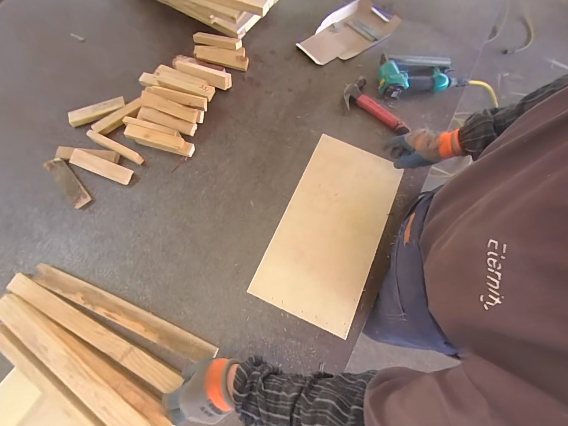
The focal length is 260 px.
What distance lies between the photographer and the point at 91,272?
590 millimetres

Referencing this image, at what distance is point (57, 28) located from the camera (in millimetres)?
804

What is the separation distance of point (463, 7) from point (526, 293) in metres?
1.118

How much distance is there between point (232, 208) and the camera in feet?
2.148

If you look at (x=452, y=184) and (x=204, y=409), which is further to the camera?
(x=204, y=409)

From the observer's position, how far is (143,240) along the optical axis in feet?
2.004

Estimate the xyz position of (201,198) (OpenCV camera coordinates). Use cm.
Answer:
(-20.9, -3.5, 65.6)

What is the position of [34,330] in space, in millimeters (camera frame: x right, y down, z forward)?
(-481, 226, 497)

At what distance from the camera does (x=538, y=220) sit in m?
0.210

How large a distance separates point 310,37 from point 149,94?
53.0 cm

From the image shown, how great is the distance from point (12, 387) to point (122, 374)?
0.755ft

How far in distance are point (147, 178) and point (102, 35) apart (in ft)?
1.749

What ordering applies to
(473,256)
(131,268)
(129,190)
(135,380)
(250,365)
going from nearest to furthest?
(473,256)
(250,365)
(135,380)
(131,268)
(129,190)

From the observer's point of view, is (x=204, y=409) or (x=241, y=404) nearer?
(x=241, y=404)

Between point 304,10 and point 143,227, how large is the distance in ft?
2.898

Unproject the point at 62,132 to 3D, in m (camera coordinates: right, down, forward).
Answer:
(-0.618, -0.224, 0.717)

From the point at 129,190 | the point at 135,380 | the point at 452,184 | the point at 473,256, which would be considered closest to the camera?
the point at 473,256

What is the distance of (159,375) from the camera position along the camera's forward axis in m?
0.506

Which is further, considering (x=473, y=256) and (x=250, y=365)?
(x=250, y=365)

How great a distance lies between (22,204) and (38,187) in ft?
0.184

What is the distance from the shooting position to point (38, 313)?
53.1 centimetres

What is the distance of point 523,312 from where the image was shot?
0.206 meters

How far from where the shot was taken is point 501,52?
2058 millimetres
